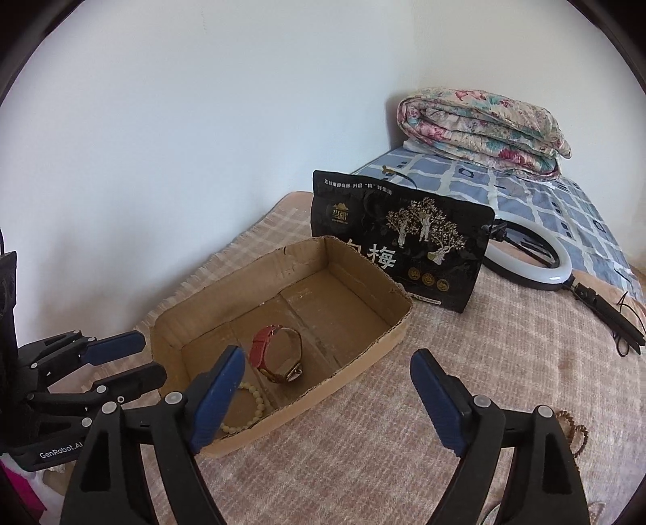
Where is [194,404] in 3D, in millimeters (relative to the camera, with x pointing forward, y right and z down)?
(68, -44, 43)

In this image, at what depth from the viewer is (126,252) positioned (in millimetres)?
299

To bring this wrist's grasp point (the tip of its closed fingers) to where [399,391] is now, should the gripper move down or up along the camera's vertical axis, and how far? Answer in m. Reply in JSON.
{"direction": "down", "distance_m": 0.078}

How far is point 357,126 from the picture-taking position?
0.71 metres

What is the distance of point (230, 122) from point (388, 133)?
2.554ft

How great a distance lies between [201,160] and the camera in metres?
0.36

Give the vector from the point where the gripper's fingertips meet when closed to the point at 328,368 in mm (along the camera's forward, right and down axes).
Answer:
(124, 3, 58)

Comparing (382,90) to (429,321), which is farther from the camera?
(382,90)

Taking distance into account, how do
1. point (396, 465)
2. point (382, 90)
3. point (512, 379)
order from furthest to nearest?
point (382, 90) > point (512, 379) > point (396, 465)

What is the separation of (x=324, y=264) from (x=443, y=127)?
850 mm

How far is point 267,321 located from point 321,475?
0.644ft

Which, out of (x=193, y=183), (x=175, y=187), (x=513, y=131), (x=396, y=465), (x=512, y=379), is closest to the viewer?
(x=396, y=465)

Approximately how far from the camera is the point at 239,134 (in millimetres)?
399

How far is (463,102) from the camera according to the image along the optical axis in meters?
0.64

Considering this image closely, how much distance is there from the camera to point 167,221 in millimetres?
348

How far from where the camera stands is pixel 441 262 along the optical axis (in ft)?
0.87

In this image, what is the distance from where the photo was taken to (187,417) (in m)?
0.06

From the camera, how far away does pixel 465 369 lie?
0.757ft

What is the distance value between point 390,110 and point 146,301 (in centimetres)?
109.7

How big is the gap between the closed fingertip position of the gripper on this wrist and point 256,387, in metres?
0.15

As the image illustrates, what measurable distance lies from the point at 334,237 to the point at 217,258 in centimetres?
22.3

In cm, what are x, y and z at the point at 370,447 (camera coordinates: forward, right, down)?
(19.0, 4.2, 15.6)

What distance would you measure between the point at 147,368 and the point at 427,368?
157 mm

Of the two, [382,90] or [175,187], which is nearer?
[175,187]

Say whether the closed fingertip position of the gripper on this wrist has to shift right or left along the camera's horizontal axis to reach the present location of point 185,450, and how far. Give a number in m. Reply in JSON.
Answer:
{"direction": "left", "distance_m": 0.039}

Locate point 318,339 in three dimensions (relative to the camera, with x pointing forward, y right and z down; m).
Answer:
(0.281, -0.007, 0.069)

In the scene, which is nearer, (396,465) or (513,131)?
(396,465)
